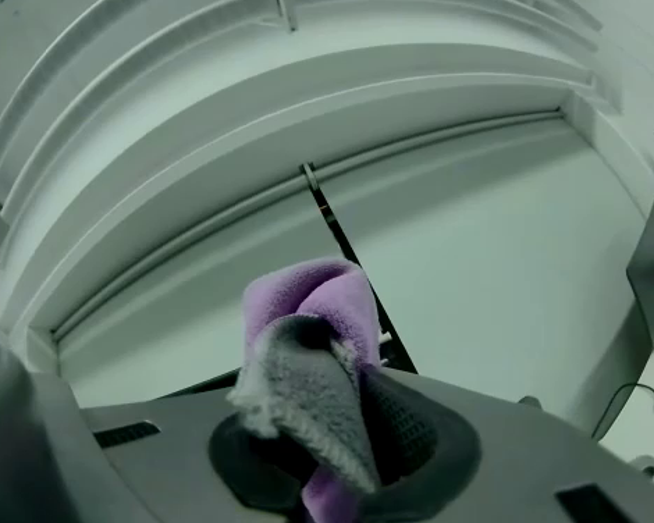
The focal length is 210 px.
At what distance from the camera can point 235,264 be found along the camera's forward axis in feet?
2.271

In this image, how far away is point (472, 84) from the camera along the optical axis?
0.592 meters

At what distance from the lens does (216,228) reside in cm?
75.3

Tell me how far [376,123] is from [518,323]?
2.686ft

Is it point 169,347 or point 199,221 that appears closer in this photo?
point 169,347

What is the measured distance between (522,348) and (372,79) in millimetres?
1087

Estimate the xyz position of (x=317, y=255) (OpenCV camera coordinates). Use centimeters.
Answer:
(-2.8, -1.9, 65.7)

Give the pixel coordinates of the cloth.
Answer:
[312, 376]

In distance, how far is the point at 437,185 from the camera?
26.89 inches

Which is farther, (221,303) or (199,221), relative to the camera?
(199,221)

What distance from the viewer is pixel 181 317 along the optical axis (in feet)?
2.145

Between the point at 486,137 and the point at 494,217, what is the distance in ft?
1.648

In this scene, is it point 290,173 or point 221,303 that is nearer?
point 221,303

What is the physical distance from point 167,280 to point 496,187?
131.6 cm

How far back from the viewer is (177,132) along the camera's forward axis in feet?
2.017

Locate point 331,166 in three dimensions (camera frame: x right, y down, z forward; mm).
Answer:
(14, -354, 746)

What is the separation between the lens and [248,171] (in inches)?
26.36

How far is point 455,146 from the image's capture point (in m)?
0.750
